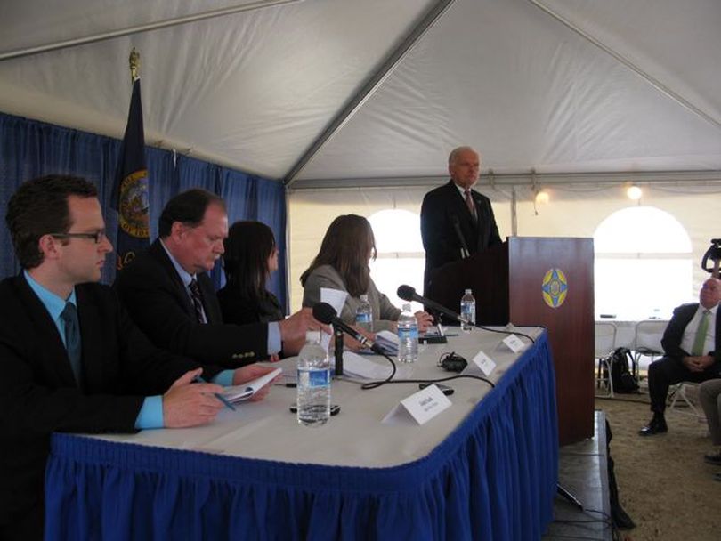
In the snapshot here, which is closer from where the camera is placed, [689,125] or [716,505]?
[716,505]

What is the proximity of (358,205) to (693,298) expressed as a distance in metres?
3.73

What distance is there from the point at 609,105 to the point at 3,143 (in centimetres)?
468

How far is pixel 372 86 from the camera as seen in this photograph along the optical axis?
5.38 m

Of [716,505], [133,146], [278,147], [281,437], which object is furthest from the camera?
[278,147]

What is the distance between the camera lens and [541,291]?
3064 mm

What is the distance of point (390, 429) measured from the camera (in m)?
1.13

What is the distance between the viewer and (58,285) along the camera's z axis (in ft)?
4.47

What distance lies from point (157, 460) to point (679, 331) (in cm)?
472

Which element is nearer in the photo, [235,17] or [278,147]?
[235,17]

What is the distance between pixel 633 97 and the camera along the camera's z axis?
529 centimetres

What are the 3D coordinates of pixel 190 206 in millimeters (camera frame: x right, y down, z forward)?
(-549, -205, 2018)

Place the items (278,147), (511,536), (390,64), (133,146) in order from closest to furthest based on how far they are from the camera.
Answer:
1. (511,536)
2. (133,146)
3. (390,64)
4. (278,147)

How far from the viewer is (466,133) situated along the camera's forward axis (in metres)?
6.02

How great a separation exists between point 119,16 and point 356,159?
341cm

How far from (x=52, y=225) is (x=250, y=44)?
3.33 m

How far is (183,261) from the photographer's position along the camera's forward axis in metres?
2.03

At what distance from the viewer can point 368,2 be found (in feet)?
14.2

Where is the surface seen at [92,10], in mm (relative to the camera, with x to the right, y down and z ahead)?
(-1419, -1377, 3312)

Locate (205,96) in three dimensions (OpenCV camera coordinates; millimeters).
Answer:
(-1158, -1298, 4672)

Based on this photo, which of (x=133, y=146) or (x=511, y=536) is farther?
(x=133, y=146)

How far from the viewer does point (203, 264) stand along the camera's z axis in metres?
2.06

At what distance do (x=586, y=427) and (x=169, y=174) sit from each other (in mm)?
3827
